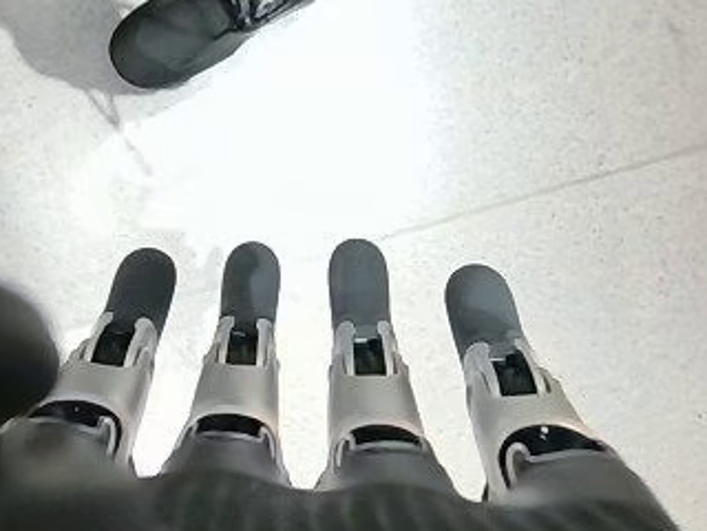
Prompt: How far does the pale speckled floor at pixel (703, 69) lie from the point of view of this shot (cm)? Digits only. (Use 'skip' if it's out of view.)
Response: 59.6

